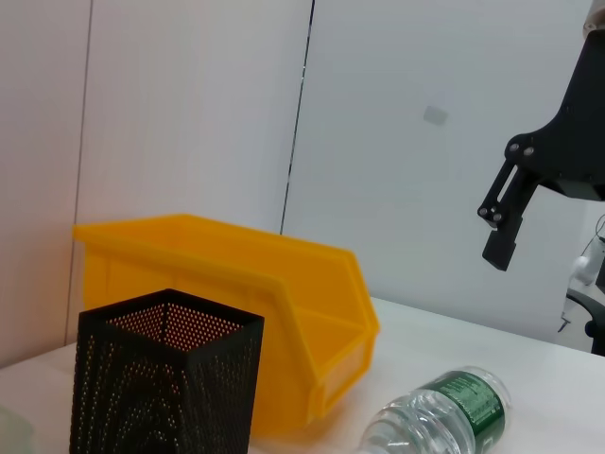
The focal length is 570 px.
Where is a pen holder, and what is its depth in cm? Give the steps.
Pixel: (165, 388)
Edge pixels: (75, 370), (257, 375)
Size in the image = √((257 - 75)² + (375 - 370)²) = 182 px
True size ≈ 9.5 cm
Distance = focal length · true size / size in the image = 570 · 9.5 / 182 = 29.8 cm
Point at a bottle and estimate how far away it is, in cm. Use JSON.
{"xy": [444, 411], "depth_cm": 37.3}
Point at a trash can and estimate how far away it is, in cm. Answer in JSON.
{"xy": [237, 313], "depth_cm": 33.0}
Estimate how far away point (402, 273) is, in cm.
80.5
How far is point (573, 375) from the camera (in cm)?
61.0
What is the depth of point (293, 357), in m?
0.374
